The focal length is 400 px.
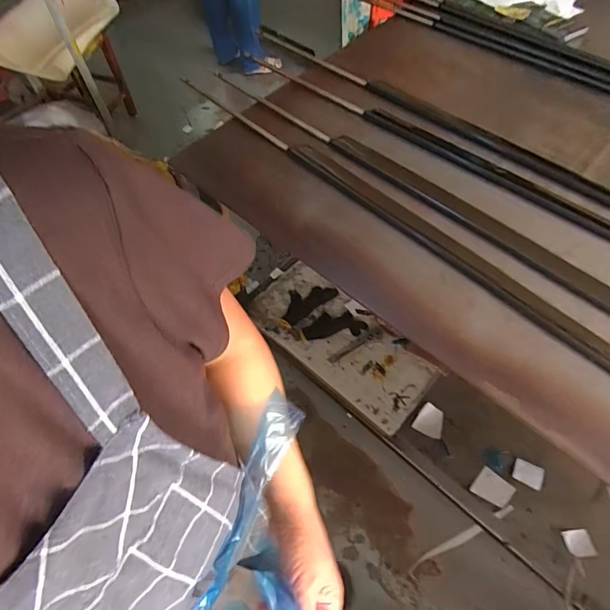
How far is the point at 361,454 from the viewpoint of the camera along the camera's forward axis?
4.162 feet

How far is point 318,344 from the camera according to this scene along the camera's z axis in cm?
123.8

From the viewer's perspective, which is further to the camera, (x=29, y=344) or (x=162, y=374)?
(x=162, y=374)

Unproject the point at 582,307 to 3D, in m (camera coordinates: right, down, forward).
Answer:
(0.437, 0.004, 0.632)

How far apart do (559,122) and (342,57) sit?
587 millimetres

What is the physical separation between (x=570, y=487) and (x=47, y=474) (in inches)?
55.31

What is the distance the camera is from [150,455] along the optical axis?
218 mm

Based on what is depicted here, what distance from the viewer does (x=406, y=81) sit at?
1146mm

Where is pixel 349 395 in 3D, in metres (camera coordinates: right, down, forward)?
(0.127, 0.259, 1.146)

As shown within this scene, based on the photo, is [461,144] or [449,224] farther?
[461,144]

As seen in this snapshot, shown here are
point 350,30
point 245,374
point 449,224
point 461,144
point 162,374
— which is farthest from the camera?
point 350,30

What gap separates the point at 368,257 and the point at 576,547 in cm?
108.6

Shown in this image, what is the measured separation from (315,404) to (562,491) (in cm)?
76.7

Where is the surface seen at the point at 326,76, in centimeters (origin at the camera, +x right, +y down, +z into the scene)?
(5.1, -54.2, 95.1)

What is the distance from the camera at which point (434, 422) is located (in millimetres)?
1282

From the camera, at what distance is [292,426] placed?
41.8cm

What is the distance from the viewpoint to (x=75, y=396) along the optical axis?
18.5 cm

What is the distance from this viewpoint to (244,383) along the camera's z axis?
1.281 ft

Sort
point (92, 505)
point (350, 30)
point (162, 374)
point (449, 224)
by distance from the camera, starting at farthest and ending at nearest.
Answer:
point (350, 30) > point (449, 224) > point (162, 374) > point (92, 505)

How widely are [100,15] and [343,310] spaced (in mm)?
1730

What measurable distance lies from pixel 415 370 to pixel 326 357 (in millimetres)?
267

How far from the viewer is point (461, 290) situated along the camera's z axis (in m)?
0.645

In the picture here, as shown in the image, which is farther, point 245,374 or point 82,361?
point 245,374
